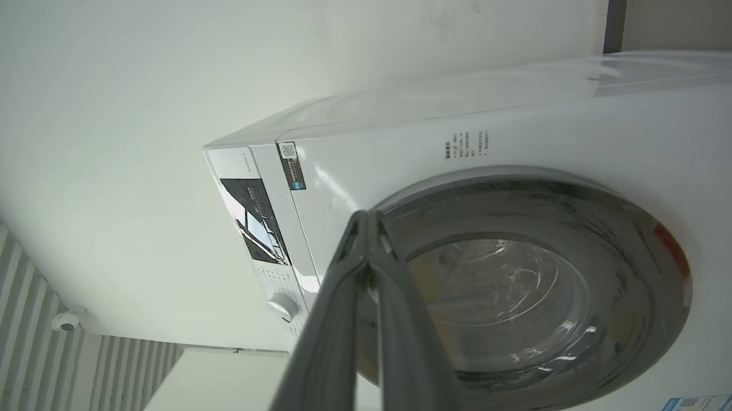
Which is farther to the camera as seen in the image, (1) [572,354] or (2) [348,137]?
(1) [572,354]

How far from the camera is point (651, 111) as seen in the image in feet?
0.896

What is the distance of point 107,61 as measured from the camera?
945 millimetres

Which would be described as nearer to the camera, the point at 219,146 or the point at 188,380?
the point at 219,146

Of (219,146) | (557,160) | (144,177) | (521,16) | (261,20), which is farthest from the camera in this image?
(144,177)

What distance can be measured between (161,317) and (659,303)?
198.8 centimetres

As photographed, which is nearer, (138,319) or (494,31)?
(494,31)

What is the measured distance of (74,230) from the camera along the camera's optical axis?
134.2 centimetres

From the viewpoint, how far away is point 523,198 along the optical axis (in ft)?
0.963

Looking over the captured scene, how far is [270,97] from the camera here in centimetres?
92.0

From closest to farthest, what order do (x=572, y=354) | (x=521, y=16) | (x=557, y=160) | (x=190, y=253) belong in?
(x=557, y=160) → (x=572, y=354) → (x=521, y=16) → (x=190, y=253)

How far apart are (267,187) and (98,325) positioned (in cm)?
213.1

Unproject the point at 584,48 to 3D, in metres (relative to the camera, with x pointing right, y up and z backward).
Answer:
(0.590, 0.411, -0.726)

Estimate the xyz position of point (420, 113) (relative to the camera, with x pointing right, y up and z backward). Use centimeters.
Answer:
(6.9, 10.7, -33.7)

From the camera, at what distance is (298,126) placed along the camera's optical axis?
37.6 centimetres

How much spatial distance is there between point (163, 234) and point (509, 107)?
1442mm

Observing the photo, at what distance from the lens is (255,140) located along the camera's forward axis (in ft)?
1.202

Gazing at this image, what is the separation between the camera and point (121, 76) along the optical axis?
37.87 inches

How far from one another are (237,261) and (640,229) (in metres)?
1.314

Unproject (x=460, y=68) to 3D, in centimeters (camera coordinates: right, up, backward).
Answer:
(27.6, 38.3, -79.6)

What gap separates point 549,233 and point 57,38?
155.7 centimetres

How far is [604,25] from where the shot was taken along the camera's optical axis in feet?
2.272

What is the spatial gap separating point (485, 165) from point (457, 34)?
24.39 inches
